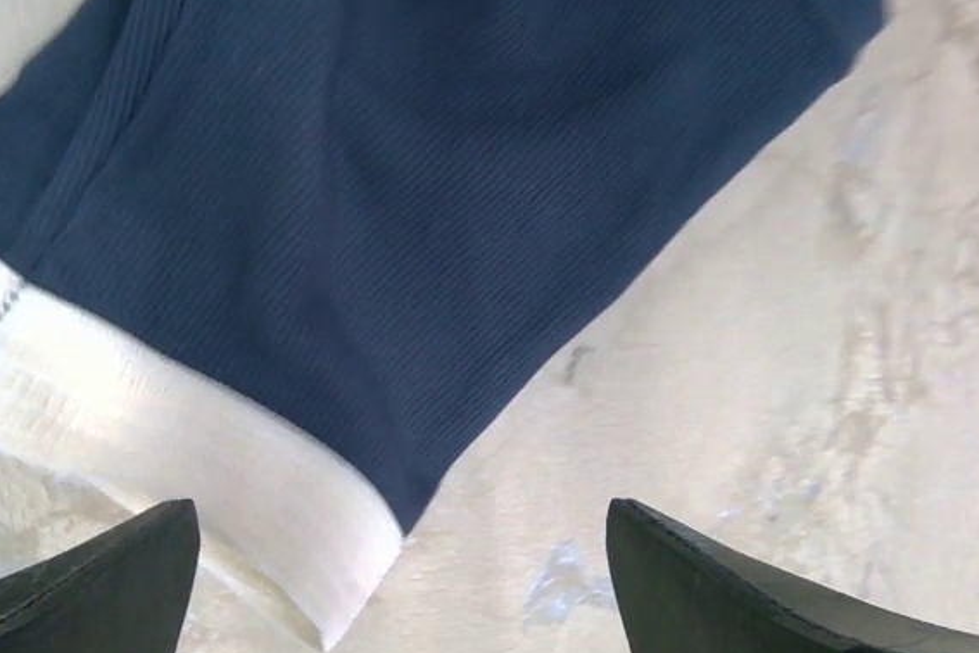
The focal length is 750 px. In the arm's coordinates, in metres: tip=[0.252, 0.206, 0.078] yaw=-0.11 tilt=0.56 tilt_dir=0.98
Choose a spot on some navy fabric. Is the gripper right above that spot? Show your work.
Navy fabric: at (437, 95)
Spot straight below the gripper: (344, 416)
Error right in the image ≈ 0.026 m
Error up in the image ≈ 0.080 m
Image right, in the arm's axes = (cos(yaw), sin(yaw)) = (cos(-0.11), sin(-0.11)) = (0.994, -0.110)
Image up, in the arm's axes = (-sin(yaw), cos(yaw)) = (0.110, 0.994)
Move = error right × image right + error up × image up = 0.026 × (0.994, -0.110) + 0.080 × (0.110, 0.994) = (0.035, 0.077) m
Goal = tip + move = (0.252, 0.206) + (0.035, 0.077) = (0.287, 0.283) m
Length of the move = √(0.035² + 0.077²) = 0.085 m
Lined up (within 0.02 m)? 0.085 ≥ 0.02, so no
